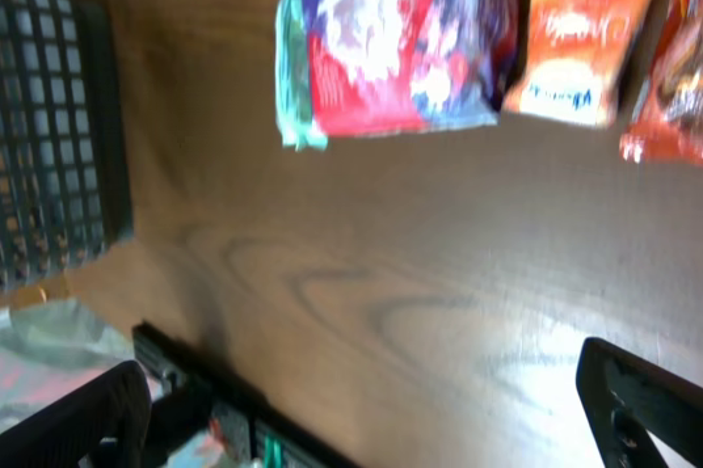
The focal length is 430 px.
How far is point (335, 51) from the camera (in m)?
0.236
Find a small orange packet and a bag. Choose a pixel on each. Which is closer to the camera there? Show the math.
Small orange packet: at (582, 26), depth: about 18.5 cm
Bag: at (394, 62), depth: about 21.8 cm
Depths: 18.5 < 21.8
Answer: small orange packet
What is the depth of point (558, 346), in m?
0.255
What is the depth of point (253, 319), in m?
0.460
